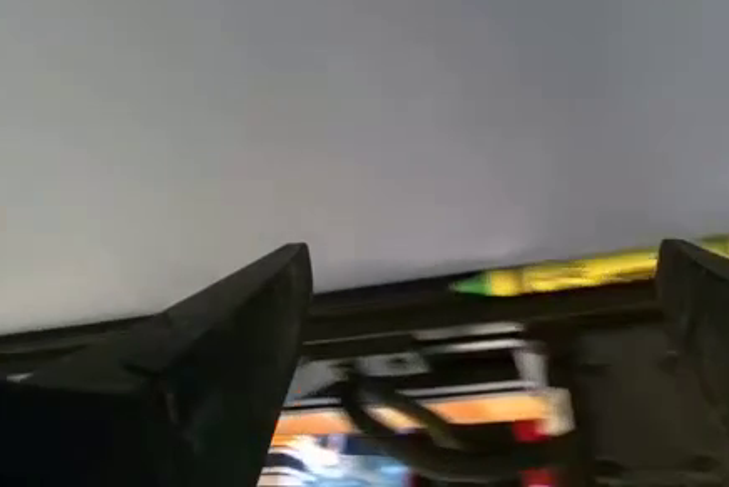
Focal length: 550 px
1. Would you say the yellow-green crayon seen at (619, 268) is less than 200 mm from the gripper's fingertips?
yes
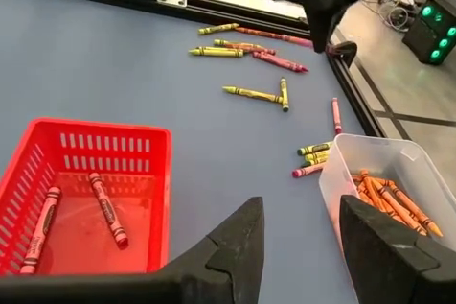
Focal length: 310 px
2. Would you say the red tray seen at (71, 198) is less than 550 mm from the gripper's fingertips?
yes
